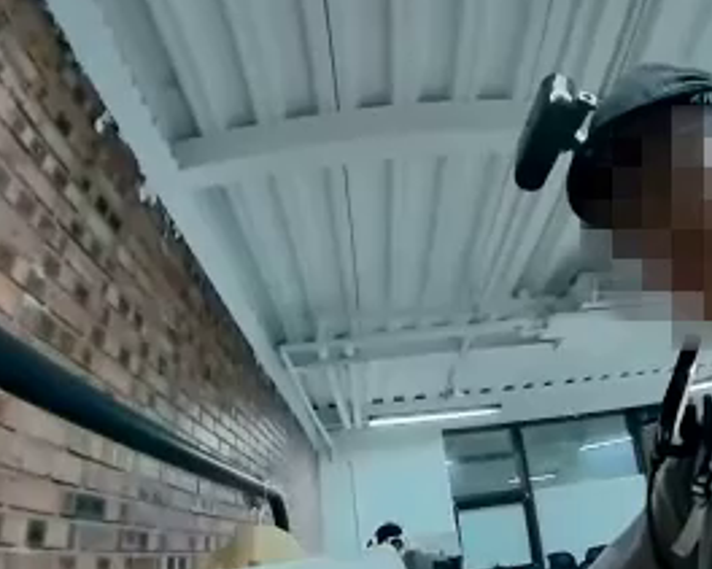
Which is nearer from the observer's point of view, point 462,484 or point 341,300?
point 341,300

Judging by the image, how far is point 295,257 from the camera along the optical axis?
2.318 m

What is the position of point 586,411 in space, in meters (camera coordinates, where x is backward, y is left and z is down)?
(-4.425, -2.802, 1.412)

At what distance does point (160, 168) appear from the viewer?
1.270m

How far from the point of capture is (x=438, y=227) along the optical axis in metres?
2.237

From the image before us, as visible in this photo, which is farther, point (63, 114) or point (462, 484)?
point (462, 484)

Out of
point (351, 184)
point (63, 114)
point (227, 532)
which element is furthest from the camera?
point (351, 184)

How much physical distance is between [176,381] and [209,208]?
1.035 metres

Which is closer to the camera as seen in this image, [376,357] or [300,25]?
[300,25]

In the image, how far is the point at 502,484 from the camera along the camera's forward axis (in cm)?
416.0

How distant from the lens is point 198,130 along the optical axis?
159.1 cm

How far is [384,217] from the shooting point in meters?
2.132

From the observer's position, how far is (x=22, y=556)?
424mm

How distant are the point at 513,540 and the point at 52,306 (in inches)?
189.41

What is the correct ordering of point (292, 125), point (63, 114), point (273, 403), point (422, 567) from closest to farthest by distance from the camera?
point (422, 567), point (63, 114), point (292, 125), point (273, 403)

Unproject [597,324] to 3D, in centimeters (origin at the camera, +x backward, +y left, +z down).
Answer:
(-258.4, -163.6, 21.8)

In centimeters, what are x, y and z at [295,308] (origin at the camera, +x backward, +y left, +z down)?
(-273.9, 40.7, 15.7)

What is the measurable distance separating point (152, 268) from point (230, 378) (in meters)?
0.727

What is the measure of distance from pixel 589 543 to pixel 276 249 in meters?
4.597

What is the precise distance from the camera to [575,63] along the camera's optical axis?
1.481 metres

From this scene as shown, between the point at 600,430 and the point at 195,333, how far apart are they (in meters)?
4.978

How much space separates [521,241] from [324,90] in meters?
1.440

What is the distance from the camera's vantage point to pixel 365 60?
1.461 m
